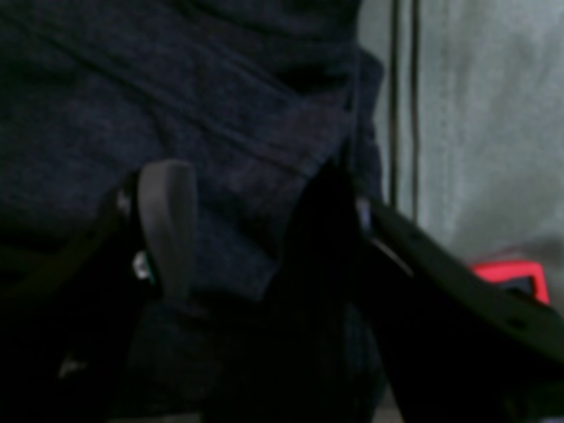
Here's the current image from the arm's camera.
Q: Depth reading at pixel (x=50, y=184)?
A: Roughly 0.111 m from the viewpoint.
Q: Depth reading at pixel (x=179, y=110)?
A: Roughly 0.110 m from the viewpoint.
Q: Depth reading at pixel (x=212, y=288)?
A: Roughly 0.107 m from the viewpoint.
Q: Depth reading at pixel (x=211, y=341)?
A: Roughly 0.113 m from the viewpoint.
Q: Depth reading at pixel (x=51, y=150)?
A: Roughly 0.111 m from the viewpoint.
